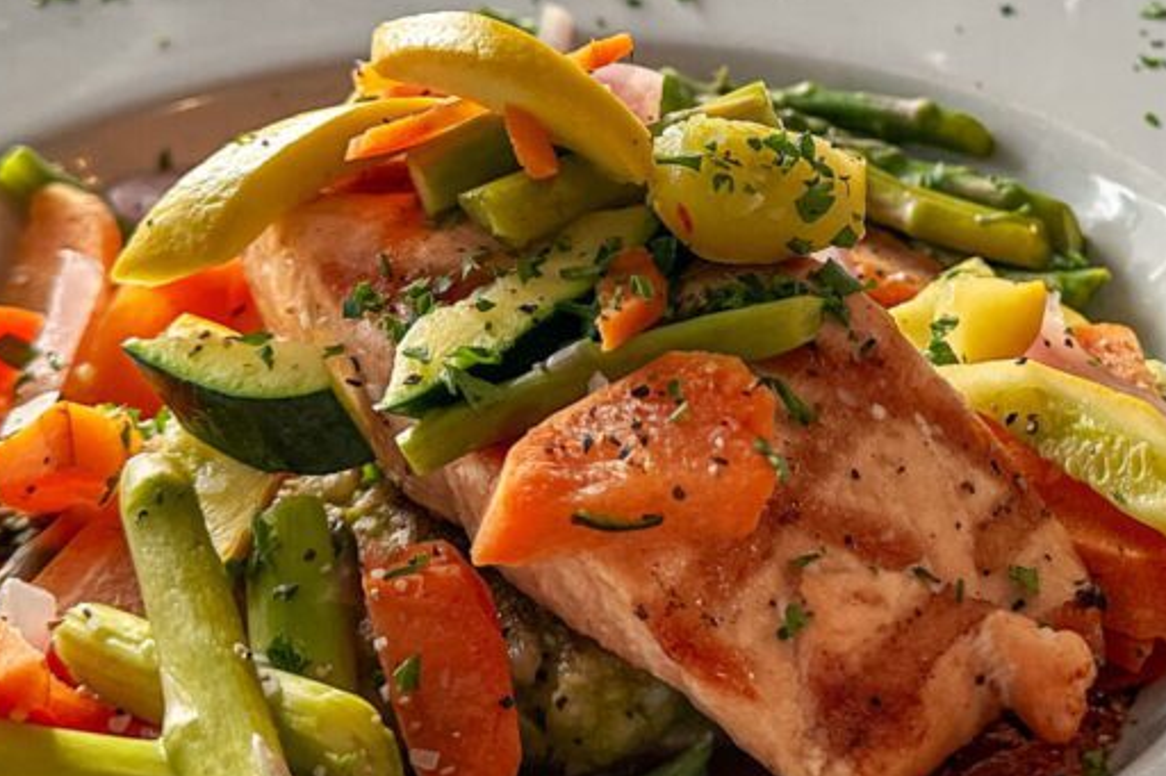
How much distance separates the camera from the grilled salmon fillet? [centimetres] Digits only.
40.9
I'd like to know the width of the grilled salmon fillet. [centimetres] Digits only.
5.3
